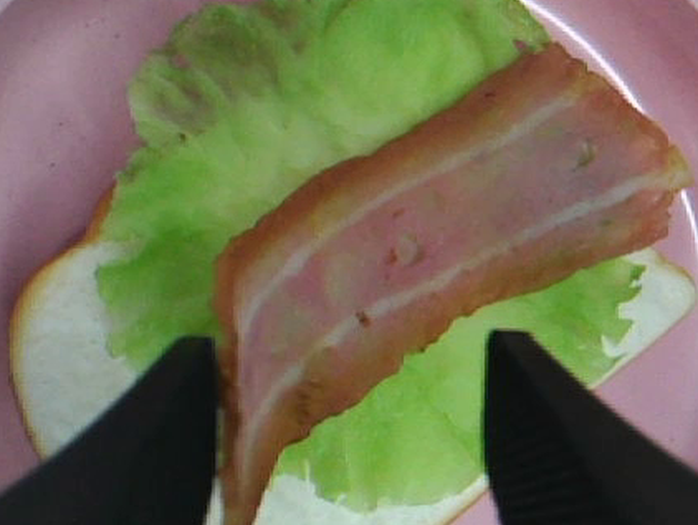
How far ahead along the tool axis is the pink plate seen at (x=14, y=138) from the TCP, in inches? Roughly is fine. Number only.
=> 3
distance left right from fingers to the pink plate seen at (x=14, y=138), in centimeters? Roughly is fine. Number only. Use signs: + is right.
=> -7
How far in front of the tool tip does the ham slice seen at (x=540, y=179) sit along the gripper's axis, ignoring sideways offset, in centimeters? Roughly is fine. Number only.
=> 6
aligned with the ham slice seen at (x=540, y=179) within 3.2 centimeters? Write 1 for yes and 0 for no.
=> 0
